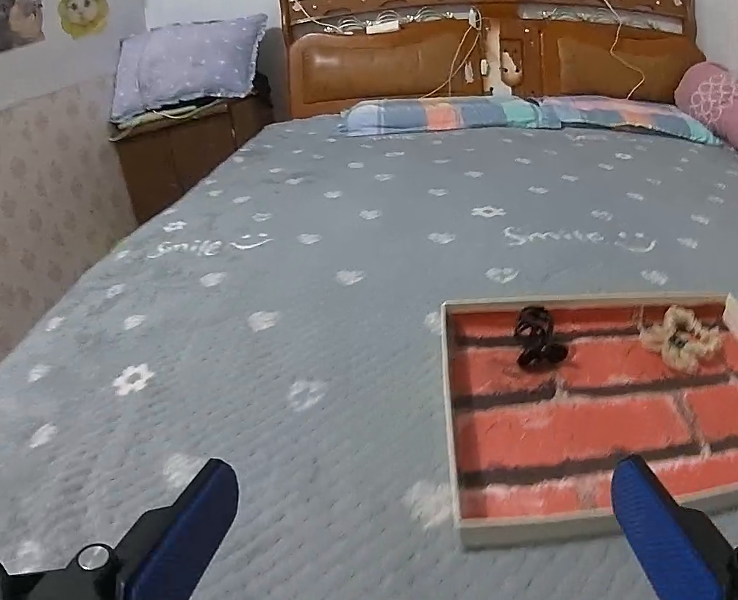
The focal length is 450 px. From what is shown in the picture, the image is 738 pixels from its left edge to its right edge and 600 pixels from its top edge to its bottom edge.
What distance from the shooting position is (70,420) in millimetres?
395

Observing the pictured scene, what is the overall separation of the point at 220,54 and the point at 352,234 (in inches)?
53.00

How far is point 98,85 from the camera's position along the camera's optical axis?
59.84 inches

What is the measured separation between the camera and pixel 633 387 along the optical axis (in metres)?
0.347

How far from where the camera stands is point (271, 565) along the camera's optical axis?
0.847 feet

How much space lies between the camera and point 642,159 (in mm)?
986

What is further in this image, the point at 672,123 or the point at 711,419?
the point at 672,123

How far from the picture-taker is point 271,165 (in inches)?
45.11

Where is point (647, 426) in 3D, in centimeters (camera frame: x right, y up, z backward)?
(22.5, -10.0, -30.9)

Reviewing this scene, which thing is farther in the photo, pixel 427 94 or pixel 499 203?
pixel 427 94

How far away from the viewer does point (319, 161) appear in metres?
1.128

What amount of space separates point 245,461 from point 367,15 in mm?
1860

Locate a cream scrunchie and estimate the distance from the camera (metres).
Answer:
(680, 338), 0.363 metres

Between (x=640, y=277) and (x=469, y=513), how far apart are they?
39.9 cm

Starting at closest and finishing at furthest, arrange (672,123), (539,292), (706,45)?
1. (539,292)
2. (672,123)
3. (706,45)

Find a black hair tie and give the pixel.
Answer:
(536,338)

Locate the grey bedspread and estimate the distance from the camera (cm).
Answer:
(290, 323), 50.2 cm

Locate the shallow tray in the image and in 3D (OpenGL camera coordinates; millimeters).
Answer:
(716, 406), at (304, -90, -306)

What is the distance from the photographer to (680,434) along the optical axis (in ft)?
0.962

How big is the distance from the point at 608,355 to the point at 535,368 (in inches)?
3.08

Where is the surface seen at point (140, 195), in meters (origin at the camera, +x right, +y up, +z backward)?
(-1.016, 0.471, -1.792)
